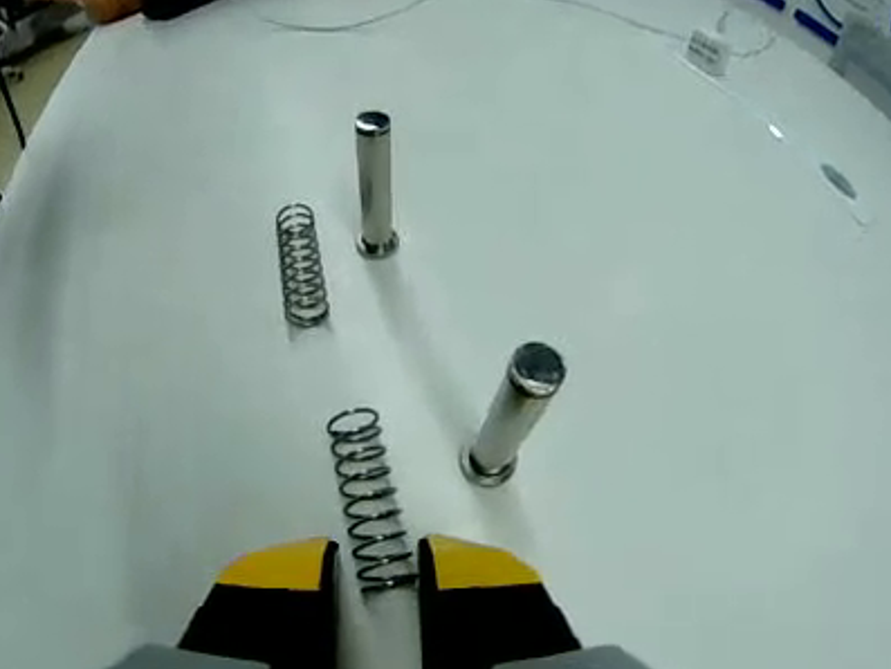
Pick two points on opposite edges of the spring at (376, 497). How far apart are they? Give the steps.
Real size ≈ 1.5 cm
Edges: (343, 506), (396, 493)
Apparent size = √((396 - 343)² + (506 - 493)²) = 55 px
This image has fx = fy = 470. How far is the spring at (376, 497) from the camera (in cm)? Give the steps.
Depth = focal length · real size / apparent size = 470 · 1.5 / 55 = 12.8 cm
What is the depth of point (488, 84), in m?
0.272
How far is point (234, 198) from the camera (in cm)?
21.0
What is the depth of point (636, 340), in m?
0.157
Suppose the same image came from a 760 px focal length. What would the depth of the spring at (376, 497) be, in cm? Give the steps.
Depth = focal length · real size / apparent size = 760 · 1.5 / 55 = 20.7 cm
